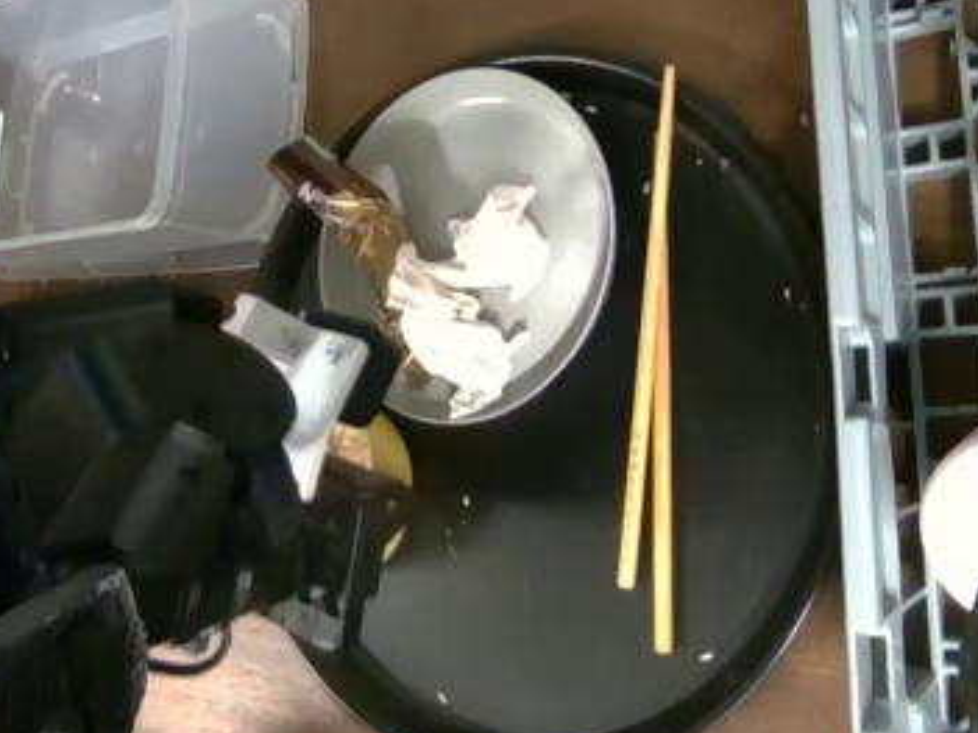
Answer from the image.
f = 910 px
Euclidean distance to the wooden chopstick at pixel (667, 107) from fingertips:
0.35 metres
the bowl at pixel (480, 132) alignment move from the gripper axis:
0.03 metres to the left, then 0.06 metres down
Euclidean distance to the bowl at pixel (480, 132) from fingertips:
0.42 metres
